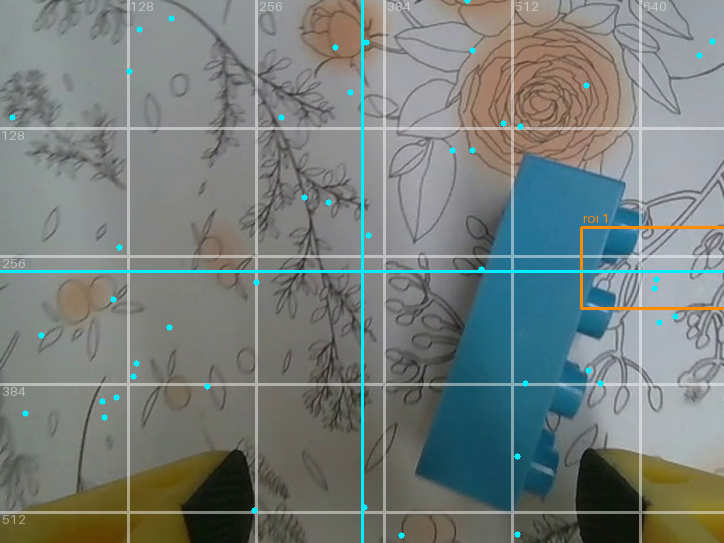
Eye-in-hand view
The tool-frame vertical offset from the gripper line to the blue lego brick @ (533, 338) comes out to 1.7 centimetres up.
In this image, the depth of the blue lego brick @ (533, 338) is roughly 10.1 centimetres.
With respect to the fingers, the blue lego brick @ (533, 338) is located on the right.
